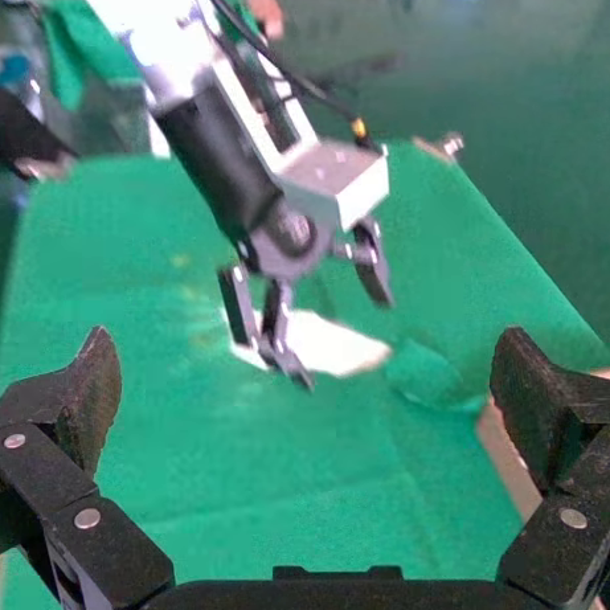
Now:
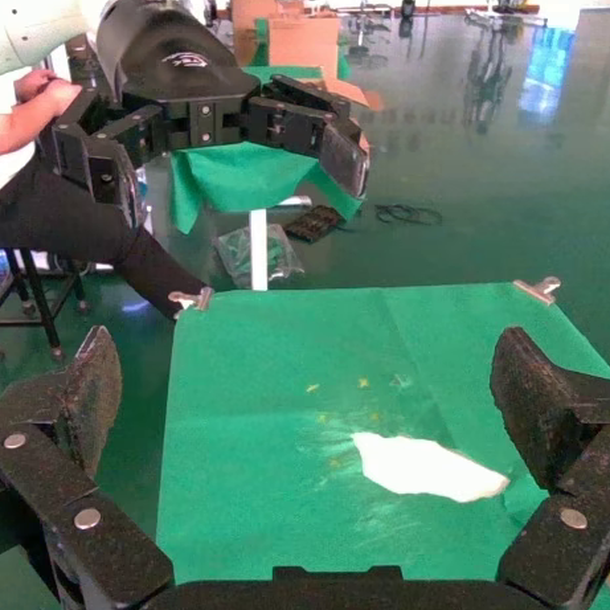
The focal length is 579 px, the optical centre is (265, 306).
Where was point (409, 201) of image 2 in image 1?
[324, 77]
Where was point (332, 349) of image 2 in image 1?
[208, 219]
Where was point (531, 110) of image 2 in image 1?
out of view
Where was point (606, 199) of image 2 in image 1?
[524, 73]
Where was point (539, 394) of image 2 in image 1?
on the gripper
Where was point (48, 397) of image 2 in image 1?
on the gripper
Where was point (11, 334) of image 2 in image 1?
out of view
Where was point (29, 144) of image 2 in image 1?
out of view
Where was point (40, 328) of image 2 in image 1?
out of view
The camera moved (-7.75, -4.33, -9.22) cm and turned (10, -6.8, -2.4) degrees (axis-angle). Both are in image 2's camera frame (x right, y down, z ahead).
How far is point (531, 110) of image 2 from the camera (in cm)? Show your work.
Match in image 1: out of view, so can't triangulate
Depth ≈ 371.9 cm
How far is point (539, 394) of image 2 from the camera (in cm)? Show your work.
Match in image 1: it moves with the camera, so can't triangulate
Depth ≈ 12.0 cm
